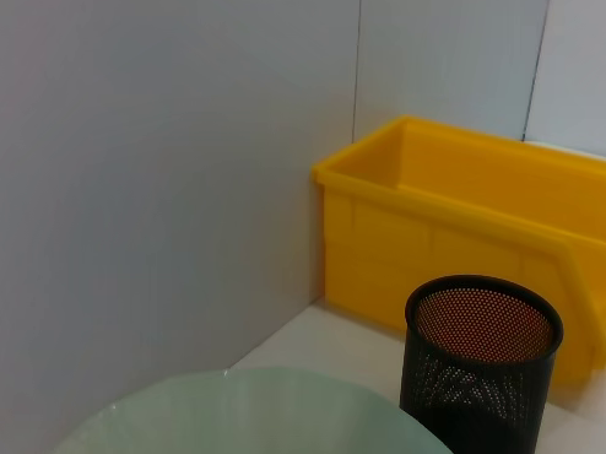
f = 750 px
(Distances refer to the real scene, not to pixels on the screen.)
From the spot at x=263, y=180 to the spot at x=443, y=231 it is 12.2 centimeters.
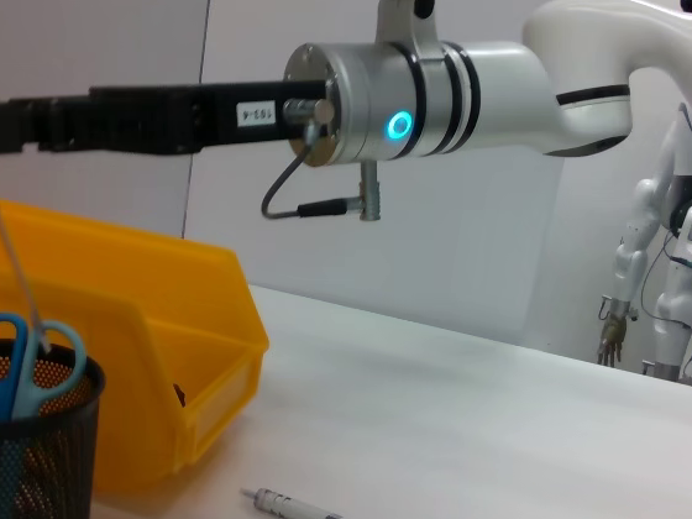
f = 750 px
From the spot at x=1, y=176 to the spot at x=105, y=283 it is 26.4 centimeters.
